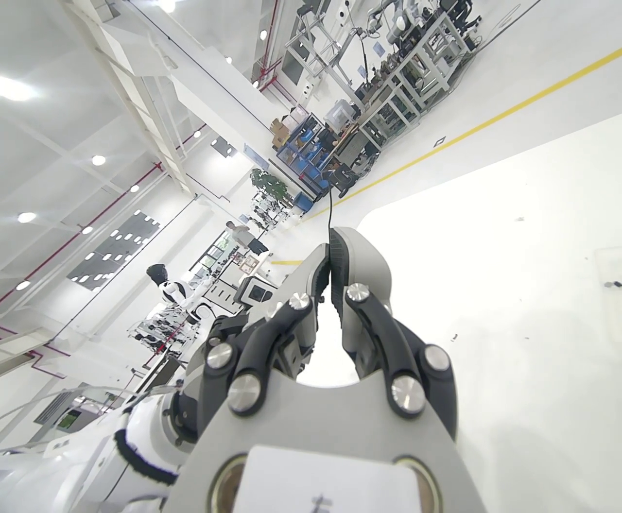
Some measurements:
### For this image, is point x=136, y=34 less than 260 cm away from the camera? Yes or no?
No.

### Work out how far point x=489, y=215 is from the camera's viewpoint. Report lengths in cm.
Its depth is about 37.2 cm.

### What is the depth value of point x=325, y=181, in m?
Looks like 5.202 m.

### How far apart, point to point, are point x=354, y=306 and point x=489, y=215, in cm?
~39.0 cm

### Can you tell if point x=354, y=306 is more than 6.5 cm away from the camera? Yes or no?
Yes.

